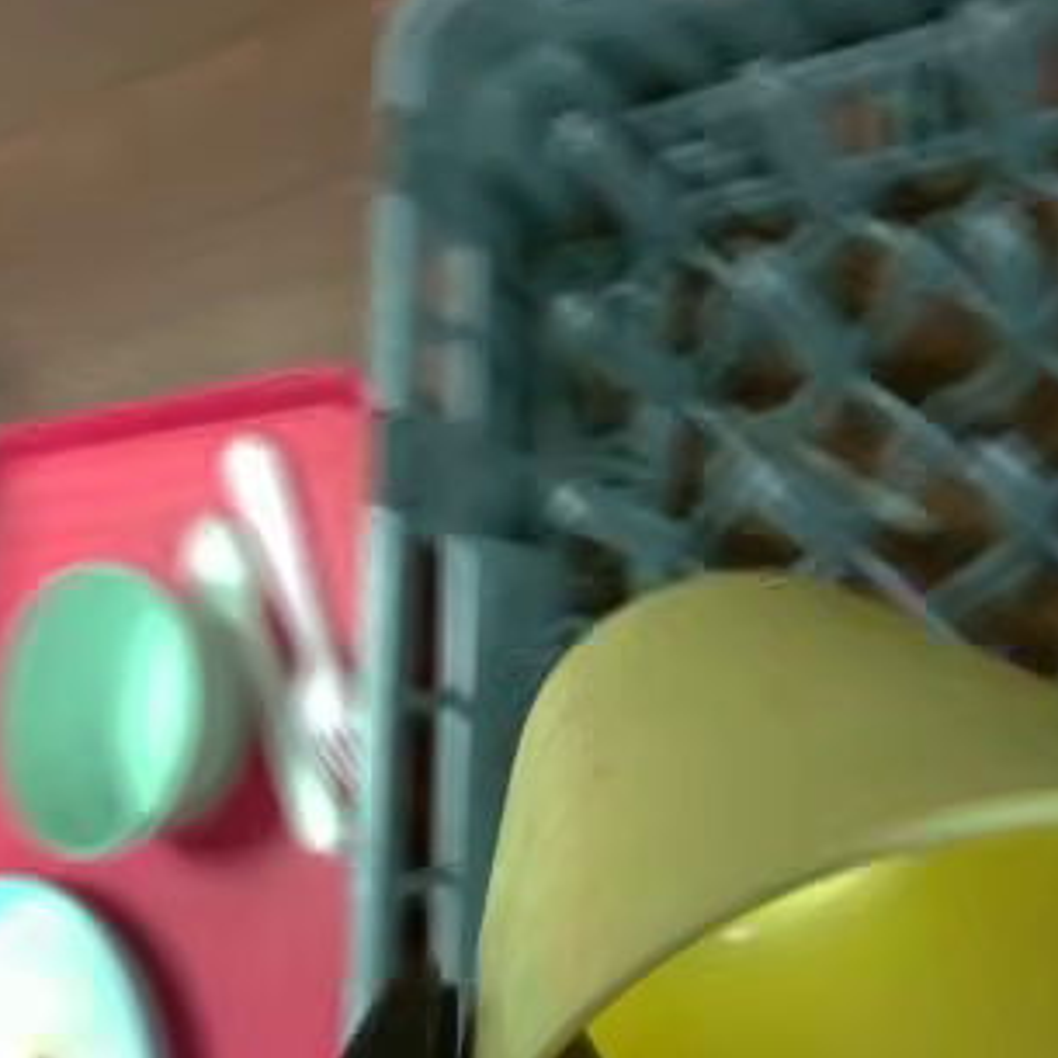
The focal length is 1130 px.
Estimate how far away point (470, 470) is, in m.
0.350
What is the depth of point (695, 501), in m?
0.368
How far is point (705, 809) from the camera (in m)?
0.081
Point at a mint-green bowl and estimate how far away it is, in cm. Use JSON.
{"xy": [123, 709], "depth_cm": 49.4}
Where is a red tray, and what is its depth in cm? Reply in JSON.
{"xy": [84, 487], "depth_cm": 54.3}
